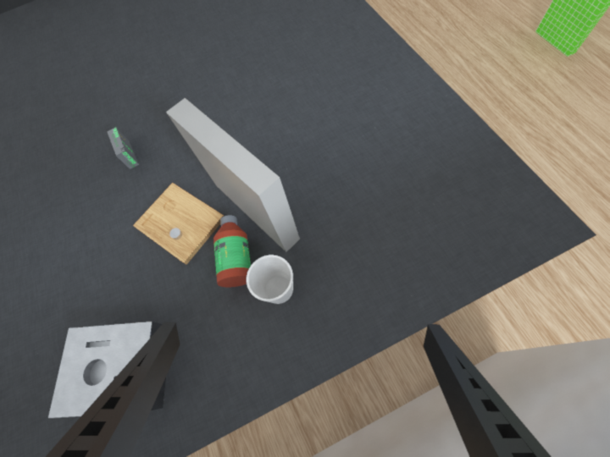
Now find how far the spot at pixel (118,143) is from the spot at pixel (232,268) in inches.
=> 15.9 inches.
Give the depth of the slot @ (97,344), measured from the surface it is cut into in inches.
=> 0.3 inches.
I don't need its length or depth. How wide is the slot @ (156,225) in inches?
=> 1.2 inches.
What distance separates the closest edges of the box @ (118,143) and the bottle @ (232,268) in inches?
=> 10.7 inches.
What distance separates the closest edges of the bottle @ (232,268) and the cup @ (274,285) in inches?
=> 0.5 inches.
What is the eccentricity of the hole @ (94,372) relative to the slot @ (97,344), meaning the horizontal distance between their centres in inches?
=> 1.6 inches.
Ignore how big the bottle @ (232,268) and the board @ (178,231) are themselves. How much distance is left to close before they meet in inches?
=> 0.8 inches.
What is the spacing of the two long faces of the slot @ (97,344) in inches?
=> 0.4 inches.
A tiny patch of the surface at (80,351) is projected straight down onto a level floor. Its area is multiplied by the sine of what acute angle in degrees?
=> 90°.
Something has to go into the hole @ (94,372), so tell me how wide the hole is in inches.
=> 1.5 inches.
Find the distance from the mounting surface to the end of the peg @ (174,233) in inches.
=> 0.4 inches.
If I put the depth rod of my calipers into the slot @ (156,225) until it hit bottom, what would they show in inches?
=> 0.2 inches.
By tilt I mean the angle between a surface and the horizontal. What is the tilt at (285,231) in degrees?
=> 90°.
